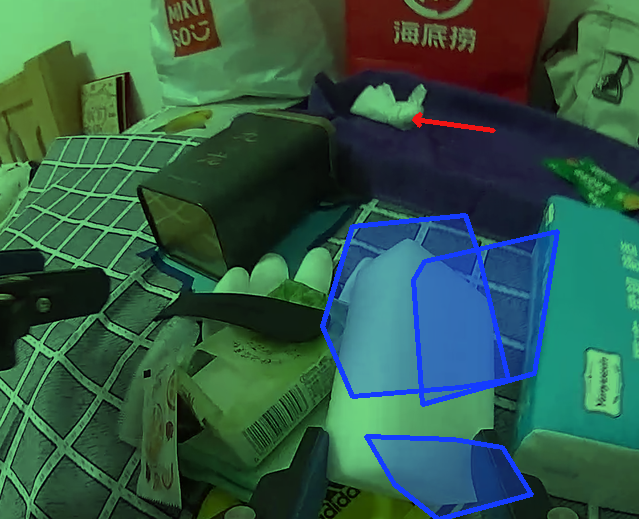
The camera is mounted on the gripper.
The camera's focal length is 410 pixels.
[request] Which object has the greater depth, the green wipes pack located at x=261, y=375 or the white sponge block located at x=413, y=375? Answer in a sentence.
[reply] It would be the green wipes pack.
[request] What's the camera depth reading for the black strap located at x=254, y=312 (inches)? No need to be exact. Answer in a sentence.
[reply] It's roughly 7 in from the lens.
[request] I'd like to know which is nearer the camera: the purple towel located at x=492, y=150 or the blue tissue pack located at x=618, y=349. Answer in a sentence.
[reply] The blue tissue pack is nearer.
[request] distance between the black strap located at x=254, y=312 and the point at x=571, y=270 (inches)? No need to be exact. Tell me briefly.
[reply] Somewhere around 6 in.
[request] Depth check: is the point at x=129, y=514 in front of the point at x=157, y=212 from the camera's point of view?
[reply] Yes
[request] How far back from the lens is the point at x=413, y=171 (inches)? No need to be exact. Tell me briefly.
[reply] 11 in, roughly.
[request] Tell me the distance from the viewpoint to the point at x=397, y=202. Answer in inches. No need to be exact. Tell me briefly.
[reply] About 11 in.
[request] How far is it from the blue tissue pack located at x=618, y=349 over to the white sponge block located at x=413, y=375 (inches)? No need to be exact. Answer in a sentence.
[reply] They're about 3 in apart.
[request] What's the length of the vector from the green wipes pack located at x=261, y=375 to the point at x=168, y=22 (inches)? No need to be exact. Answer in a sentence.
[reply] That's roughly 20 in.
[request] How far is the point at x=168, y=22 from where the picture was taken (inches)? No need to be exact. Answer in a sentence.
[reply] Its depth is about 17 in.
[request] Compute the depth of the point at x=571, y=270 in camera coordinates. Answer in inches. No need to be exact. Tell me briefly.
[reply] About 6 in from the camera.
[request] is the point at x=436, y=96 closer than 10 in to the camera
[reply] No
